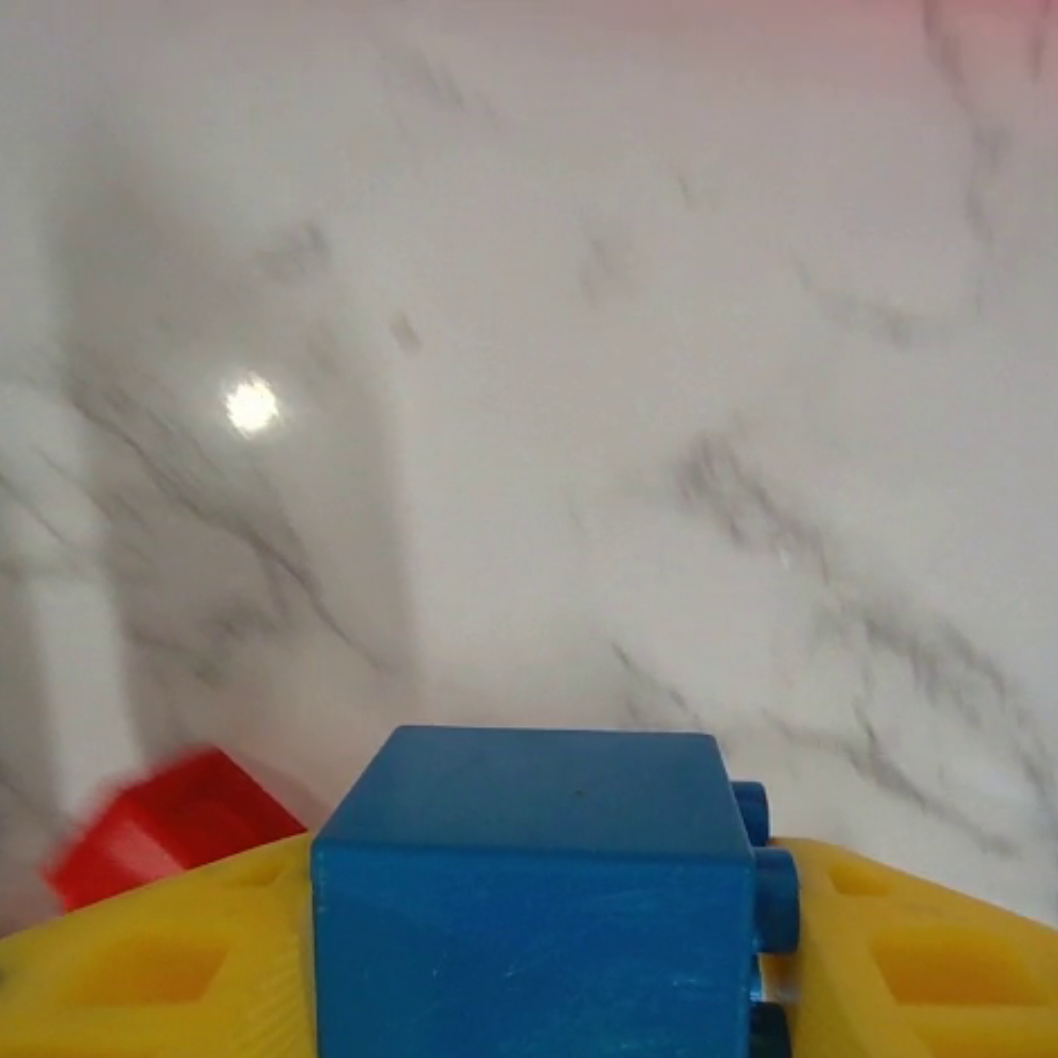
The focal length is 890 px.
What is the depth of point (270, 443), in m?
0.164
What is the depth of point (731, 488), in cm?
15.3
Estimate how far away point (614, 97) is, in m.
0.155
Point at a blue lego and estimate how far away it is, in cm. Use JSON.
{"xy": [535, 888], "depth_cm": 7.7}
